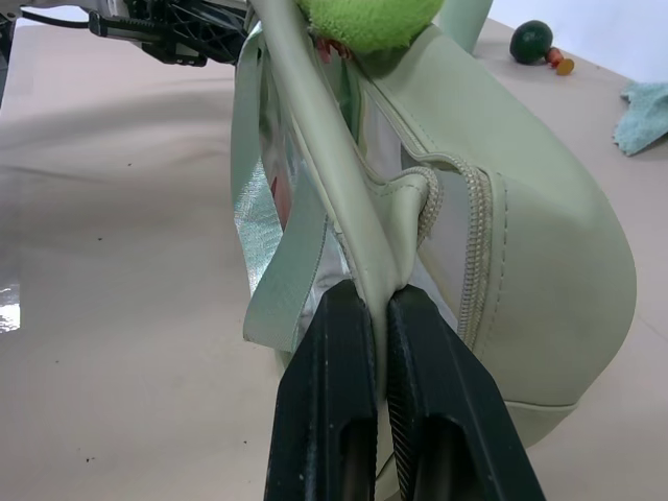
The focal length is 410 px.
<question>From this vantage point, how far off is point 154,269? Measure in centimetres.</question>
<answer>About 27.8 centimetres.</answer>
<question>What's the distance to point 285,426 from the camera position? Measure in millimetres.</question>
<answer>About 61 millimetres.</answer>
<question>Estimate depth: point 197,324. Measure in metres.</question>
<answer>About 0.248 metres.</answer>
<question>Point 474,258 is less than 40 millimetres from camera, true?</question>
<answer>No.</answer>
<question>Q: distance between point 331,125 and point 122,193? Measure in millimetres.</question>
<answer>About 291 millimetres.</answer>
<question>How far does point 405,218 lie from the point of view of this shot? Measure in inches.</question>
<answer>About 3.7 inches.</answer>
